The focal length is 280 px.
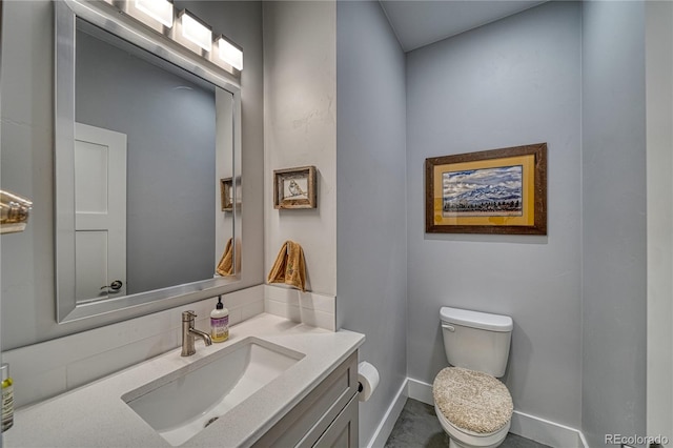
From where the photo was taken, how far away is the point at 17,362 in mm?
771

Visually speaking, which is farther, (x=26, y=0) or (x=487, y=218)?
(x=487, y=218)

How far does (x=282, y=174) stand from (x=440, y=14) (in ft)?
4.72

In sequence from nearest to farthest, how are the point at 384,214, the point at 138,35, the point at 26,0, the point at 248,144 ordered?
the point at 26,0 → the point at 138,35 → the point at 248,144 → the point at 384,214

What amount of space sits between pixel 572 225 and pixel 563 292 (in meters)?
0.40

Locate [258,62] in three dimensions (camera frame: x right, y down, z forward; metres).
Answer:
(-0.41, -0.85, 1.49)

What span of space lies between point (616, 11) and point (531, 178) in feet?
2.68

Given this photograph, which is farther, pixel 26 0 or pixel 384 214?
pixel 384 214

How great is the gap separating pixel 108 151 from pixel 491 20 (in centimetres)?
224

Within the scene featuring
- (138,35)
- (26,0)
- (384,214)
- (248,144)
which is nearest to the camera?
(26,0)

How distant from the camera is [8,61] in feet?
2.51

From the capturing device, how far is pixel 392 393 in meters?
1.85

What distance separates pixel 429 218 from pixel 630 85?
1.16 meters

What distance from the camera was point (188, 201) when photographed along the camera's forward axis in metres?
1.20

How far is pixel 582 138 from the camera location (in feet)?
5.30

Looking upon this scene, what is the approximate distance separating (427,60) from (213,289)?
2068mm

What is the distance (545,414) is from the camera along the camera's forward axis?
1.72 m

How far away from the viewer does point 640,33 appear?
1.03 metres

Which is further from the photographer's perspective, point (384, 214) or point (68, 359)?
point (384, 214)

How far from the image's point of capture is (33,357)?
31.3 inches

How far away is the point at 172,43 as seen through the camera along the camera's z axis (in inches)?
44.6

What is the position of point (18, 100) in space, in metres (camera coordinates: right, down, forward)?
(-0.88, -0.34, 0.79)

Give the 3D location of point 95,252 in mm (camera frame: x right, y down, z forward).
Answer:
(-799, 96, 939)
